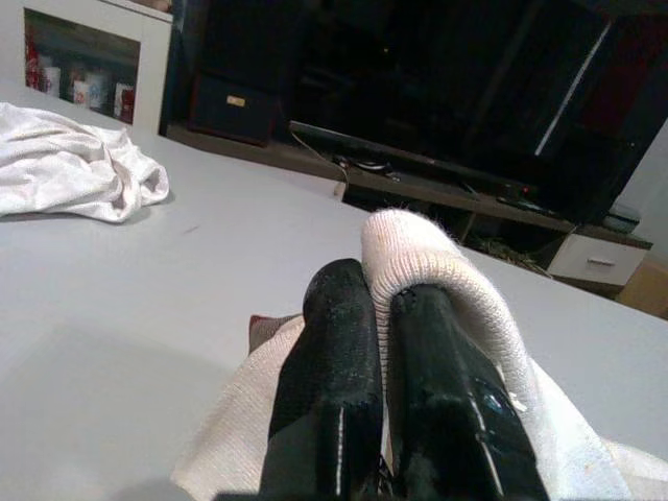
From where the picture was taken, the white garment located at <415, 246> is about 84mm away.
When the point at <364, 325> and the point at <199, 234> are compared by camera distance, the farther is the point at <199, 234>.
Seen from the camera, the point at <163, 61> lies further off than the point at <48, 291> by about 798mm.
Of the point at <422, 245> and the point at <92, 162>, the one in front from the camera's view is the point at <422, 245>.
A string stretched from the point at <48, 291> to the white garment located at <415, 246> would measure 290mm.
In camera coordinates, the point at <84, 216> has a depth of 391mm.
